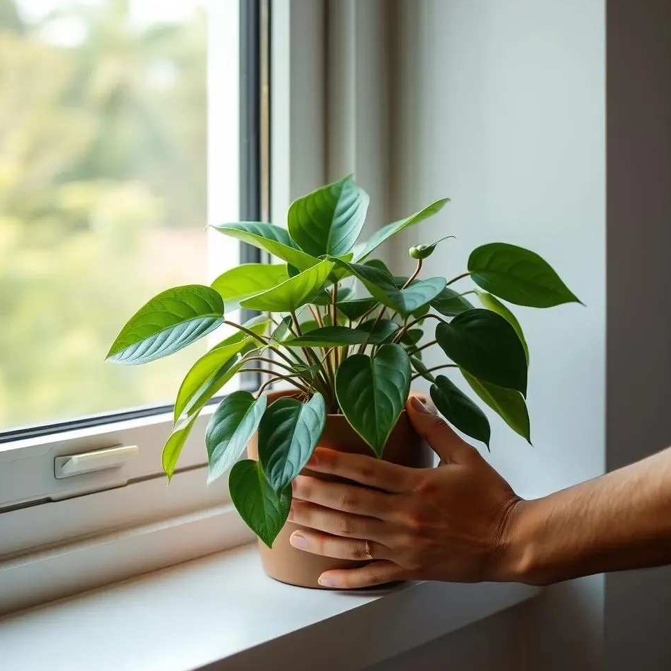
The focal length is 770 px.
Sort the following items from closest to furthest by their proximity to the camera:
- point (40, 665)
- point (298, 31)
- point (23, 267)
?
1. point (40, 665)
2. point (23, 267)
3. point (298, 31)

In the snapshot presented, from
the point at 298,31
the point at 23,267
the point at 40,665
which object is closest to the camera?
the point at 40,665

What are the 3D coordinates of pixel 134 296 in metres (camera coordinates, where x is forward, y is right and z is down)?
(0.98, -0.26, -0.05)

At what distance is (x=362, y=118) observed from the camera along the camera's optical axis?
1075 millimetres

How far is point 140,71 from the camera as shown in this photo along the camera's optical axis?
37.8 inches

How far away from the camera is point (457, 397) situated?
76 centimetres

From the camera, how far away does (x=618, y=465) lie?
0.93 m

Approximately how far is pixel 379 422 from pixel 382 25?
0.70 metres

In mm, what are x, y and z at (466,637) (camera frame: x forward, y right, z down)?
(951, 162, 373)

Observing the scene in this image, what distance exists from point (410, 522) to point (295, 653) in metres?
0.17

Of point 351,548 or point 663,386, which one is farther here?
point 663,386

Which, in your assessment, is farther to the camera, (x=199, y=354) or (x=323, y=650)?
(x=199, y=354)

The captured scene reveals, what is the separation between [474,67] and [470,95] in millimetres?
36

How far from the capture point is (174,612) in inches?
31.2

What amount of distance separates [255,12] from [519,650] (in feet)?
3.06

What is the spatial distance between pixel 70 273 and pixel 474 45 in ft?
1.95

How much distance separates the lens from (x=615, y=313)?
91cm

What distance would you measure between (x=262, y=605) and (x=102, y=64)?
2.13ft

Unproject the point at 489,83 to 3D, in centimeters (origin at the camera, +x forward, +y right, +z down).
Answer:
(99, 20, -33)

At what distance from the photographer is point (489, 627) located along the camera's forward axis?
97 cm

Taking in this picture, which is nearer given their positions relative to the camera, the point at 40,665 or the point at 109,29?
the point at 40,665

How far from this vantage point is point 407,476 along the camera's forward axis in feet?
2.37

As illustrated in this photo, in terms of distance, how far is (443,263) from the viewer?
1062 mm
